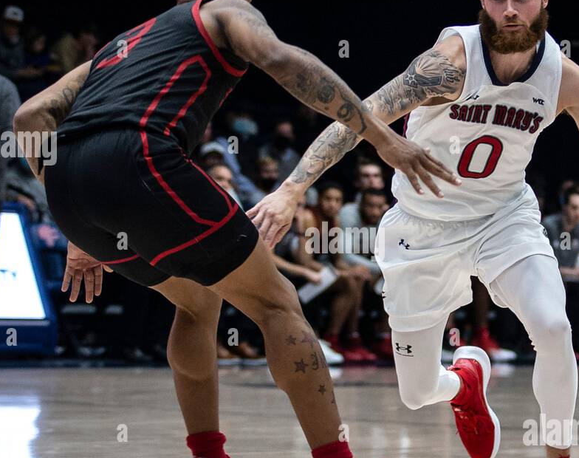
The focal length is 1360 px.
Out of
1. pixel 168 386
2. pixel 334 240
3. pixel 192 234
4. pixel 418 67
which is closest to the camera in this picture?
pixel 192 234

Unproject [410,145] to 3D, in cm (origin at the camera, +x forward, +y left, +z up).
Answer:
(367, -33, 22)

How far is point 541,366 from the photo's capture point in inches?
175

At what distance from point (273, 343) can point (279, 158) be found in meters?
9.76

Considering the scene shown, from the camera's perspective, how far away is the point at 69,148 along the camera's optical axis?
3924 mm

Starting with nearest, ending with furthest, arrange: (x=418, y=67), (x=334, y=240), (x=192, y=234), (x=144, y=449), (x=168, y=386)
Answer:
(x=192, y=234) < (x=418, y=67) < (x=144, y=449) < (x=168, y=386) < (x=334, y=240)

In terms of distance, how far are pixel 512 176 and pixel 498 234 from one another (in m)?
0.23

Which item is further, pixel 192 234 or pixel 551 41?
pixel 551 41

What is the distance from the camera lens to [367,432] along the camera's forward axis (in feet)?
22.2

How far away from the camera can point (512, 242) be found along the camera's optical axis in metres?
4.63

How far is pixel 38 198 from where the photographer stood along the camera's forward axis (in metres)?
12.1

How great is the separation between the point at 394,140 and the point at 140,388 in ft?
18.9

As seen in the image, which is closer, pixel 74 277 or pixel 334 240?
pixel 74 277

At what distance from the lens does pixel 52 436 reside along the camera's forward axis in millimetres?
6349

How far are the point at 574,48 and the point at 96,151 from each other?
48.1 feet

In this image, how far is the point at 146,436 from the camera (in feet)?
21.3

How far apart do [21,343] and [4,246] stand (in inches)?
31.1

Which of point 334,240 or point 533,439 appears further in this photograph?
point 334,240

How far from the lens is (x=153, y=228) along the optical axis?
375 centimetres

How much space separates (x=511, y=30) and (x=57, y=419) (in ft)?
11.8

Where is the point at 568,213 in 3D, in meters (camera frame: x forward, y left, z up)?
(12.95, -2.67, 0.15)

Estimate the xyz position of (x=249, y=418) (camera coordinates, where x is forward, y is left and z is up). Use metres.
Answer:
(7.35, 0.21, -1.02)

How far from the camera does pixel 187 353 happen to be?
421cm
